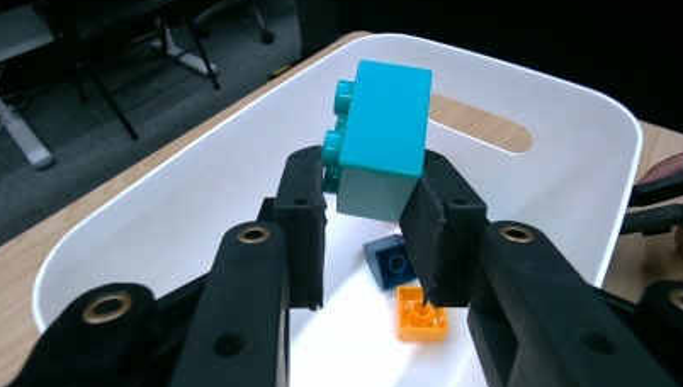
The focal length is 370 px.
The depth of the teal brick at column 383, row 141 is 0.097 metres.
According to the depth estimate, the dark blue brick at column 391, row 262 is 0.279 metres from the camera.
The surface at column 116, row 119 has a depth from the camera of 1.607 metres.
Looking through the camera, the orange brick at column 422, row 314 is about 0.255 metres away.
